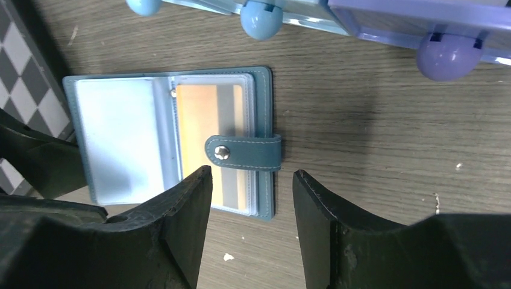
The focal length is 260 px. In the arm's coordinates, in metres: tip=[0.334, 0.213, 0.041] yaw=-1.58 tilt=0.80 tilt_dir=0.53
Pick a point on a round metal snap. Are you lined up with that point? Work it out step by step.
Round metal snap: at (222, 153)
Going straight down, the gripper lands at: (259, 169)
Offset right in the picture ≈ -0.023 m
Offset up in the picture ≈ 0.010 m
Picture right, in the arm's axes = (cos(yaw), sin(yaw)) = (cos(-1.58), sin(-1.58)) = (-0.009, -1.000)
Picture up, in the arm's axes = (-sin(yaw), cos(yaw)) = (1.000, -0.009)
Move = offset right × picture right + offset up × picture up = -0.023 × (-0.009, -1.000) + 0.010 × (1.000, -0.009) = (0.010, 0.023) m
Goal = tip + move = (0.334, 0.213) + (0.010, 0.023) = (0.344, 0.236) m
Length of the move = √(0.010² + 0.023²) = 0.025 m
Lined up (within 0.02 m)? 0.025 ≥ 0.02, so no
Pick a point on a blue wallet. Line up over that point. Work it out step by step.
Blue wallet: at (166, 123)
Going straight down, the gripper lands at: (259, 169)
Offset right in the picture ≈ -0.079 m
Offset up in the picture ≈ 0.023 m
Picture right, in the arm's axes = (cos(yaw), sin(yaw)) = (cos(-1.58), sin(-1.58)) = (-0.009, -1.000)
Picture up, in the arm's axes = (-sin(yaw), cos(yaw)) = (1.000, -0.009)
Move = offset right × picture right + offset up × picture up = -0.079 × (-0.009, -1.000) + 0.023 × (1.000, -0.009) = (0.024, 0.079) m
Goal = tip + move = (0.334, 0.213) + (0.024, 0.079) = (0.358, 0.292) m
Length of the move = √(0.024² + 0.079²) = 0.083 m
Lined up before the move (within 0.02 m)? 0.083 ≥ 0.02, so no
